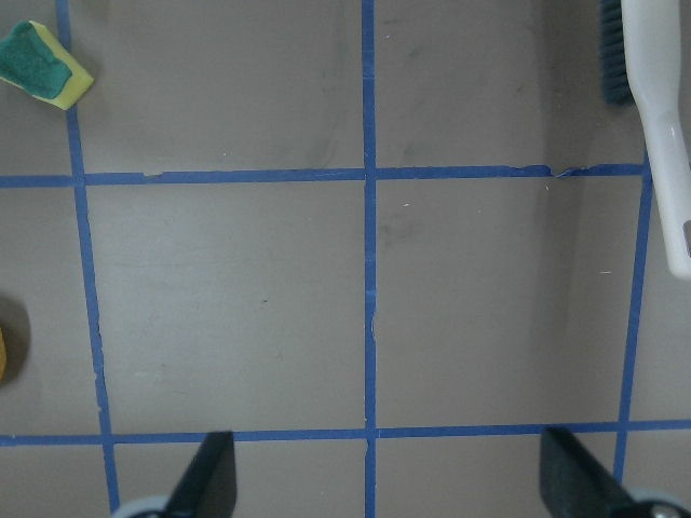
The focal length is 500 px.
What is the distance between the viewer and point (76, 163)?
419 mm

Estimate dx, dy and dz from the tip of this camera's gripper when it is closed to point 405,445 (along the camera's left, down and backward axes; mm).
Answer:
(-40, 119, -312)

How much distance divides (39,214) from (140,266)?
95 mm

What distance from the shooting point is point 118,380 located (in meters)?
0.456

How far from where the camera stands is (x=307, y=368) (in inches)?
17.95

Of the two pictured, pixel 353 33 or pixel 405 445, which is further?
pixel 405 445

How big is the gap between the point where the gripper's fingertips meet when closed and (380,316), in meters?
0.289

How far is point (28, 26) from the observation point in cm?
36.6

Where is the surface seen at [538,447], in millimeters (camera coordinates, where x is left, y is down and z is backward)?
(-177, 183, -474)

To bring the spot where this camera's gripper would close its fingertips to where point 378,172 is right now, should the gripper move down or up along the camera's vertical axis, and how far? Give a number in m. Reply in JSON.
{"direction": "up", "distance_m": 0.131}

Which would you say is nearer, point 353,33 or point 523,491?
point 353,33

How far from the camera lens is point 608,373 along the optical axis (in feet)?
1.513

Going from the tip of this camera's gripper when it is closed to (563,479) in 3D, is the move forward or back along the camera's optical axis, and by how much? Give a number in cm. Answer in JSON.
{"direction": "back", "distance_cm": 3.0}

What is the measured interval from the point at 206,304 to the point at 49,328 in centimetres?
14.4

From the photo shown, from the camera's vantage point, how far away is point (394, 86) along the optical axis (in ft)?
1.349

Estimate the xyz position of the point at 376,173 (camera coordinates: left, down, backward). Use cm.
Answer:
(-2.1, -7.0, -42.4)

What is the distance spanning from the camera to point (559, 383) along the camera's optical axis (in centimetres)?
46.2

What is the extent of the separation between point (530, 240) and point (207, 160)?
286 millimetres

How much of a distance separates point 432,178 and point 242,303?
19.9 centimetres

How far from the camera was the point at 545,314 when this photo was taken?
1.475 ft

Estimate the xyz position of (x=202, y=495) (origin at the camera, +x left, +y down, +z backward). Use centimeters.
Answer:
(3.4, 5.4, -11.2)

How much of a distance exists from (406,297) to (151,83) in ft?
0.918

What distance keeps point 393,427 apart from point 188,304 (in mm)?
220

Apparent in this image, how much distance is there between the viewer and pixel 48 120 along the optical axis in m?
0.413

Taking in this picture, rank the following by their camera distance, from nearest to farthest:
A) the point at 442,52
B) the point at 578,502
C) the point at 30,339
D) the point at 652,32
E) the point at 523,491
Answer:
the point at 578,502
the point at 652,32
the point at 442,52
the point at 30,339
the point at 523,491

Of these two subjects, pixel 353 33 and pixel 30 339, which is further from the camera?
pixel 30 339

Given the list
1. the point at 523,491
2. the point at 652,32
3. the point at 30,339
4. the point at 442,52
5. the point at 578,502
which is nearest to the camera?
the point at 578,502
